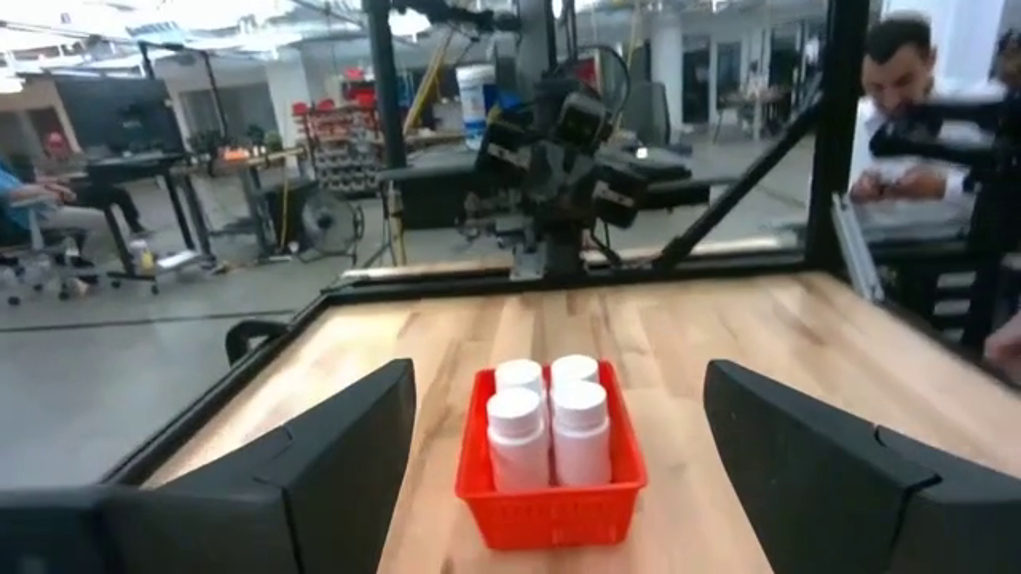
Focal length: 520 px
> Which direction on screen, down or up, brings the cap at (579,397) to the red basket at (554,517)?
down
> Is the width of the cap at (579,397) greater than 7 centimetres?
no
